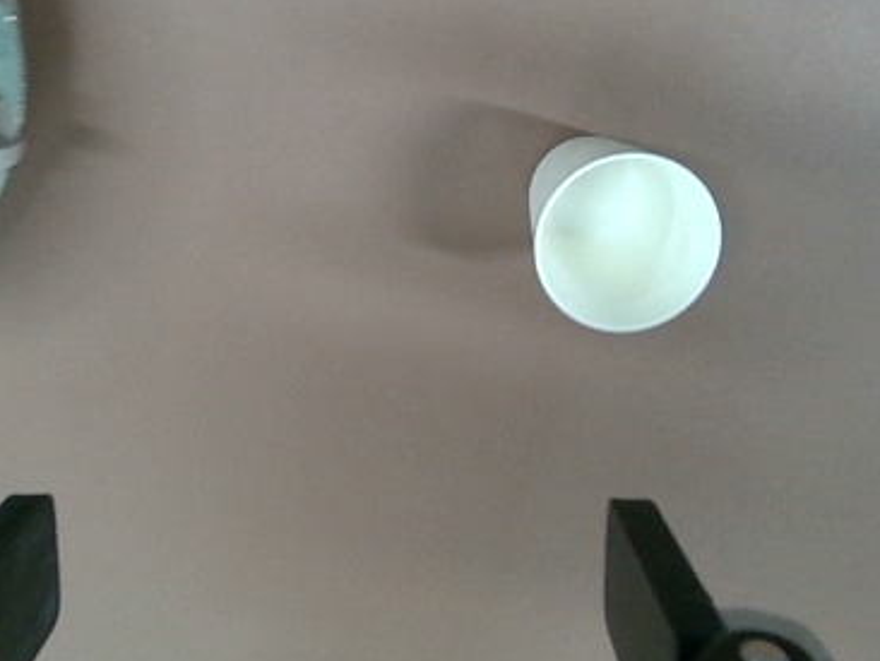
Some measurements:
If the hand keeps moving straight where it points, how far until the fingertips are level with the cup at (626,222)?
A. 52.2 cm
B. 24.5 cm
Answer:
B. 24.5 cm
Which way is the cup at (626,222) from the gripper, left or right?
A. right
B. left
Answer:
A. right
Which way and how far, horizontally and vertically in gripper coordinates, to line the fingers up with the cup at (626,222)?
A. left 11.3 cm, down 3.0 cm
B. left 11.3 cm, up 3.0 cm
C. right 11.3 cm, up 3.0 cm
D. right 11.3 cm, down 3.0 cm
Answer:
C. right 11.3 cm, up 3.0 cm
